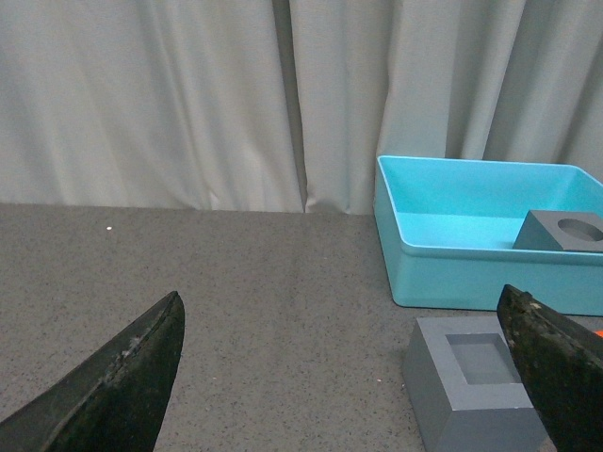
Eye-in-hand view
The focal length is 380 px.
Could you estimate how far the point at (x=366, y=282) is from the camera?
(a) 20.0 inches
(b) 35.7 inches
(a)

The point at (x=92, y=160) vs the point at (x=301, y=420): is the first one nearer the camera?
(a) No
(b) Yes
(a)

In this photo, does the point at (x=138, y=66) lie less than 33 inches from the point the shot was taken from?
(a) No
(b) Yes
(b)

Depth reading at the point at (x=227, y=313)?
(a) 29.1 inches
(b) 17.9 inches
(b)

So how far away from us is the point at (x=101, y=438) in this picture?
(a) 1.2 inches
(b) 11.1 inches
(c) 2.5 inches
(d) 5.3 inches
(c)

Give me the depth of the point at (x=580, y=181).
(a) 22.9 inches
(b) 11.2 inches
(a)

